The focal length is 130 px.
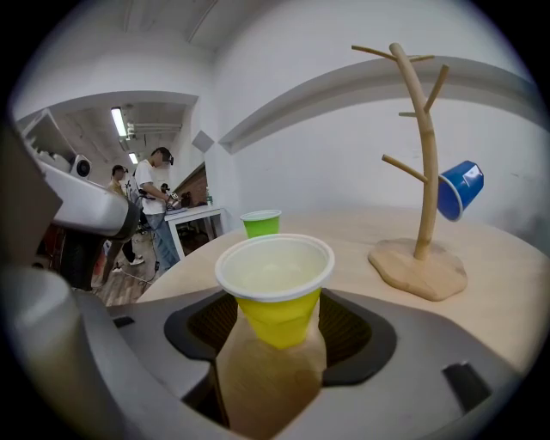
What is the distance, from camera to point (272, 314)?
0.205 ft

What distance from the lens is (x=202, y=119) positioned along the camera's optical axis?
109.8 cm

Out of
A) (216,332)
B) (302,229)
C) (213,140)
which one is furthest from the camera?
(213,140)

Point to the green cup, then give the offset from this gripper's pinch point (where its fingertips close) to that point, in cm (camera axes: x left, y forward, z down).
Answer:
(262, 224), offset (1.4, 9.9, -4.8)

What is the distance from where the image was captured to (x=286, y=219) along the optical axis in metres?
0.512

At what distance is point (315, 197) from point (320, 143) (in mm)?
356

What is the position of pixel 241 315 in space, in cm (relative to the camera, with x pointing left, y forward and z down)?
(3.7, 12.3, 10.4)

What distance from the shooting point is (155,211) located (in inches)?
40.82

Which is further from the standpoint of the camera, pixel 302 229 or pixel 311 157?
pixel 311 157

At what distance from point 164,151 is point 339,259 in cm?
186.4

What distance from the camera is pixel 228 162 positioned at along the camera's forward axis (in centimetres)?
137.9

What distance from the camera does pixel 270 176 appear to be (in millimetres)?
1093

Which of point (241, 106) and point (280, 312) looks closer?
point (280, 312)

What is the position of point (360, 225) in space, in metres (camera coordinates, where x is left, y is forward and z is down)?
(-0.245, 0.336, 0.012)

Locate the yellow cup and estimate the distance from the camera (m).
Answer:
[275, 302], 0.057 m

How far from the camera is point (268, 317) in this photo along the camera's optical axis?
0.065 meters

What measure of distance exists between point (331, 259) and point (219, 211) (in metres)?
1.337

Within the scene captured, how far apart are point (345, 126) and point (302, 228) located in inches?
27.76

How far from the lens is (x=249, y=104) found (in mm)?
843
